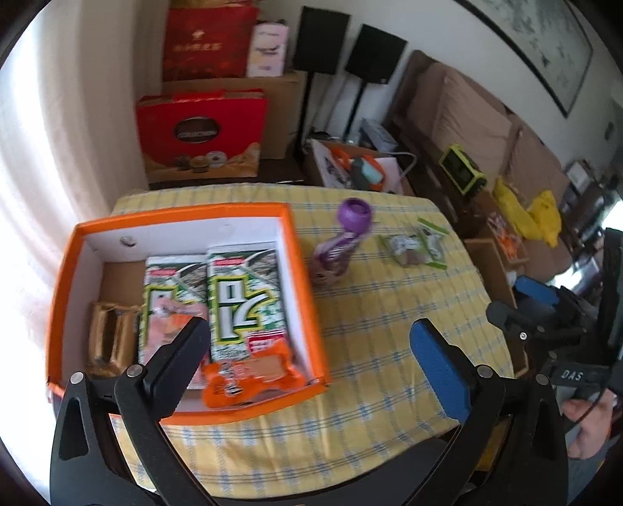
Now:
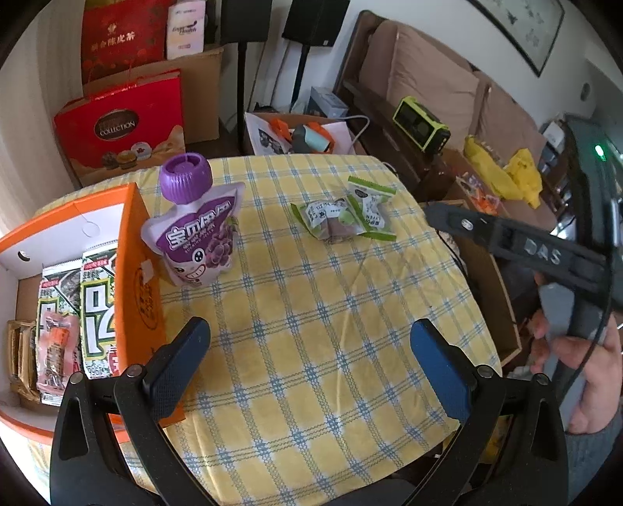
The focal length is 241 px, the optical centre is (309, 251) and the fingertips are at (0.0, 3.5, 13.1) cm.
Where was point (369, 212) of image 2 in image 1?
[432, 247]
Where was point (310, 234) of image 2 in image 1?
[394, 259]
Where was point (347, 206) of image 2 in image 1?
[420, 242]
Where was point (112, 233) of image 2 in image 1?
[247, 238]
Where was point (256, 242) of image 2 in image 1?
[357, 260]
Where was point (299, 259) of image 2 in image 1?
[386, 276]
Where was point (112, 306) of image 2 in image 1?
[251, 299]
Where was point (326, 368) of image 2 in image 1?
[406, 353]
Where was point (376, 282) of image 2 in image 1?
[435, 298]
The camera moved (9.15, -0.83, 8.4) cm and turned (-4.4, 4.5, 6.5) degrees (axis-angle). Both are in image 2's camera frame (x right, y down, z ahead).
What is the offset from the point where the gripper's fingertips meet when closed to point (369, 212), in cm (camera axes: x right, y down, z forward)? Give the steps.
In image 1: (432, 247)
Lens distortion: too large to triangulate
Estimated depth ≈ 26.8 cm
Right of the camera ≈ 6.9 cm
Down from the camera ≈ -4.4 cm
Offset = (right, down, depth) − fingertips = (6.9, -4.4, 26.8) − (0.0, 3.5, 13.1) = (6.9, -7.9, 13.7) cm
If I closed now, would that point be between the fingertips? no
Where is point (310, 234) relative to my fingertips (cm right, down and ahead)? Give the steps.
In image 1: (394, 259)
Lens distortion: small
With the camera's turn undone = (394, 259) rotated by (4.4, -4.5, -6.5) degrees = (373, 232)
Parallax in x = 373 − 310 = 63 px
Pixels from centre = 373 − 309 = 64 px
Depth = (focal length × move right − pixels from centre × move ahead) / parallax = (241 × 9.15 − 64 × 8.4) / 63 = (2205.15 − 537.6) / 63 = 1667.55 / 63 = 26.5 cm
Right of the camera = (x − centre x) × depth / focal length = (310 − 309) × 26.5 / 241 = 0.1 cm
Down from the camera = (y − centre y) × depth / focal length = (234 − 251) × 26.5 / 241 = -1.9 cm
Offset = (right, down, depth) − fingertips = (0.1, -1.9, 26.5) − (0.0, 3.5, 13.1) = (0.1, -5.4, 13.4) cm
If I closed now, would that point be between the fingertips? no
